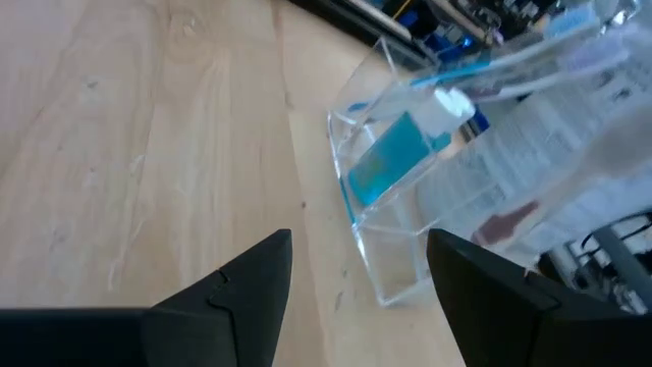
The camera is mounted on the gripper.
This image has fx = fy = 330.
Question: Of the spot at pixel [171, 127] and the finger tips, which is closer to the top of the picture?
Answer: the spot at pixel [171, 127]

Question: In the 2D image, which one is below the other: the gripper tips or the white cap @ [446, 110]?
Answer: the gripper tips

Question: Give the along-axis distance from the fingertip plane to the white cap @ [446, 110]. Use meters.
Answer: 0.114

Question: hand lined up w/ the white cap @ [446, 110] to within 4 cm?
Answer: no

